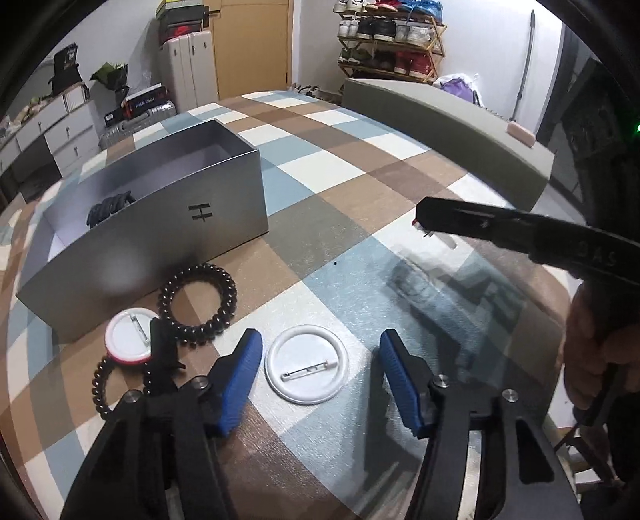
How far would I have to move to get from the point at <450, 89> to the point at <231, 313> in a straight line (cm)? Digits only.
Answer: 143.4
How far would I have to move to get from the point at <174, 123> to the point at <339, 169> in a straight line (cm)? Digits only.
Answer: 36.9
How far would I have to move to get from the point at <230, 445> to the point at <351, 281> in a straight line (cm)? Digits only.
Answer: 11.6
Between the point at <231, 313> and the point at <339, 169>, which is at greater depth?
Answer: point at <339, 169>
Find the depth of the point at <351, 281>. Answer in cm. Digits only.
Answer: 15.1
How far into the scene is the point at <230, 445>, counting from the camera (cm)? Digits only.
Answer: 9.1
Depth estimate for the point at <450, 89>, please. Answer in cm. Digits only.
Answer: 87.8
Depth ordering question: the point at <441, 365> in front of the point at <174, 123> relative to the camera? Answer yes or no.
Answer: Yes
